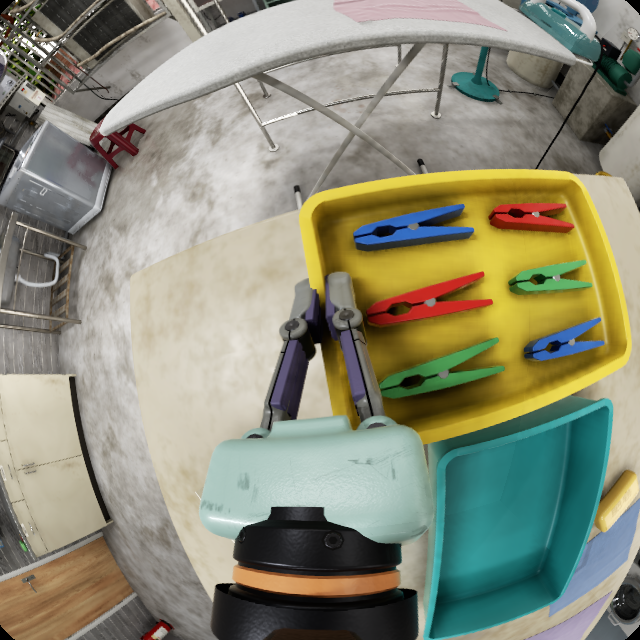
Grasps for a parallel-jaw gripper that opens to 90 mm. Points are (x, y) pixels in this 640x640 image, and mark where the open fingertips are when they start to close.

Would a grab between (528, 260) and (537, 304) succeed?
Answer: Yes

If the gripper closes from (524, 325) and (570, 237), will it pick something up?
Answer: No

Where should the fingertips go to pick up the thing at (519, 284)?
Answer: [[541, 252], [556, 311]]

